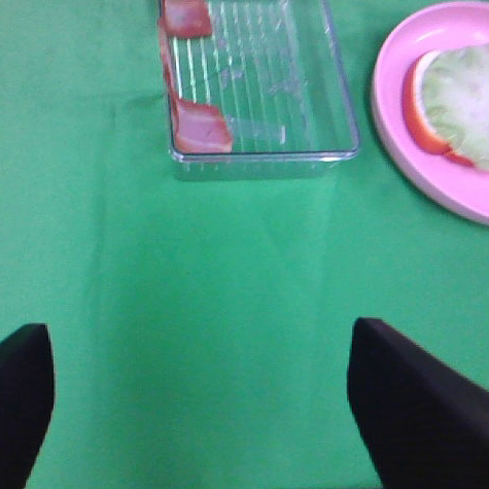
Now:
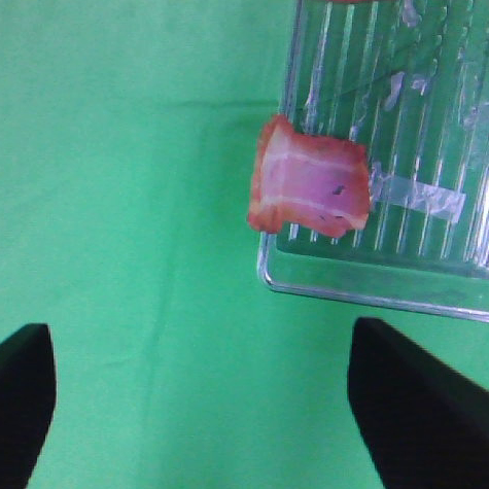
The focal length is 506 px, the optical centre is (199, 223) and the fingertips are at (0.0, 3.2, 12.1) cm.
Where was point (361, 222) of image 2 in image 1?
[229, 147]
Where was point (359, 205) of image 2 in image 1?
[225, 136]
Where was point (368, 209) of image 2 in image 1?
[230, 139]
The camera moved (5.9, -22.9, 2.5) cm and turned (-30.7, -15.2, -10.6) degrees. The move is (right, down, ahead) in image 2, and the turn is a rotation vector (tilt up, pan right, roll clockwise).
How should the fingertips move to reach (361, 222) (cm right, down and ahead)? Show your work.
Match in image 1: (229, 147)
Lens distortion: small
Corrected for the turn = (229, 147) rotated by (30.7, 15.2, 10.6) degrees = (452, -183)
Disparity in y = -183 - 222 = -405 px
Pixels from centre = -183 - 223 = -406 px
Depth = (focal length * move down - pixels from centre * move ahead) / disparity = (506 * (-22.9) - (-406) * 2.5) / (-405) = (-11587.4 - (-1015)) / (-405) = -10572.4 / (-405) = 26.1 cm
Right of the camera = (x - centre x) * depth / focal length = (361 - 199) * 26.1 / 506 = 8.4 cm
Down from the camera = (y - centre y) * depth / focal length = (222 - 223) * 26.1 / 506 = -0.1 cm
From the fingertips = (right, down, depth) - fingertips = (8.4, -0.1, 26.1) - (0.0, 3.2, 12.1) = (8.4, -3.3, 14.0) cm
Between the fingers? no
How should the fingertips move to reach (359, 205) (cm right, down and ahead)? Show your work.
Match in image 1: (225, 136)
Lens distortion: small
Corrected for the turn = (225, 136) rotated by (30.7, 15.2, 10.6) degrees = (452, -202)
Disparity in y = -202 - 205 = -407 px
Pixels from centre = -202 - 223 = -425 px
Depth = (focal length * move down - pixels from centre * move ahead) / disparity = (506 * (-22.9) - (-425) * 2.5) / (-407) = (-11587.4 - (-1062.5)) / (-407) = -10524.9 / (-407) = 25.9 cm
Right of the camera = (x - centre x) * depth / focal length = (359 - 199) * 25.9 / 506 = 8.2 cm
Down from the camera = (y - centre y) * depth / focal length = (205 - 223) * 25.9 / 506 = -0.9 cm
From the fingertips = (right, down, depth) - fingertips = (8.2, -0.9, 25.9) - (0.0, 3.2, 12.1) = (8.2, -4.1, 13.8) cm
Between the fingers? no
